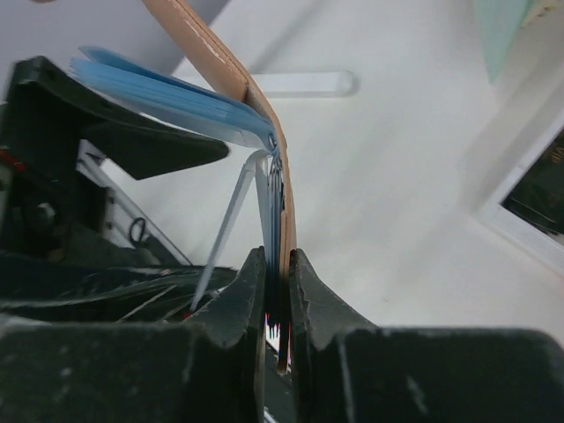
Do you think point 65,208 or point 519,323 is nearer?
point 65,208

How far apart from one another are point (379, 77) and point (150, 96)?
0.470 meters

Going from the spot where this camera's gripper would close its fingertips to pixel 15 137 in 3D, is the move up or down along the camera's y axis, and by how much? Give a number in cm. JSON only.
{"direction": "up", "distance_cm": 5.4}

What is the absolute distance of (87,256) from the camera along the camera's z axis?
0.215 metres

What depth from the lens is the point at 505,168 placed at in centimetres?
45.6

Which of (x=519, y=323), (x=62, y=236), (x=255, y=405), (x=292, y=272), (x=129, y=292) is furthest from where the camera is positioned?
(x=519, y=323)

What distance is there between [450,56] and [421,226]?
0.760 ft

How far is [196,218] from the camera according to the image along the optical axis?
0.574m

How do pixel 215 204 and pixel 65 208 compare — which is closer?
pixel 65 208

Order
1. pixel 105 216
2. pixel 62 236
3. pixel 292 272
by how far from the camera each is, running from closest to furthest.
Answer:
pixel 292 272 → pixel 62 236 → pixel 105 216

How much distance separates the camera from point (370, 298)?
0.474 meters

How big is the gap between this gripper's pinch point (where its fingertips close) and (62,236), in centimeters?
13.1

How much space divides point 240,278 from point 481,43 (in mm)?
530

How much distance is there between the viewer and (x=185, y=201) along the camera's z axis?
0.586m

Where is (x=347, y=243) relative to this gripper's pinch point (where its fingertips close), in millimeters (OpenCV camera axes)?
(87, 25, 347)

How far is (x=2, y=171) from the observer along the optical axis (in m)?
0.182

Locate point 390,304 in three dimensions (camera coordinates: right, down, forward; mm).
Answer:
(133, 114, 465)

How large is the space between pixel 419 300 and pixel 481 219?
0.399 feet

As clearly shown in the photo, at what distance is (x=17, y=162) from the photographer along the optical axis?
0.186 metres

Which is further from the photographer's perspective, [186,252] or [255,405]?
[186,252]

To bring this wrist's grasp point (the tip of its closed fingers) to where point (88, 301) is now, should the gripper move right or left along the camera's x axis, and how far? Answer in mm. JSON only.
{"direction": "left", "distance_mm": 89}

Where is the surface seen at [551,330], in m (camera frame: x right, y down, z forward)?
(0.293, 0.129, 0.409)

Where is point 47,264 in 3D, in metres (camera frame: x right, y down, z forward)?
(-0.104, 0.023, 0.167)

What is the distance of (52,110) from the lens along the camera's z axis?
0.685ft

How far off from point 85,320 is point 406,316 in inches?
14.72

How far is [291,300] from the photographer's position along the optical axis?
9.3 centimetres

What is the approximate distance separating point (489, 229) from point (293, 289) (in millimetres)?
421
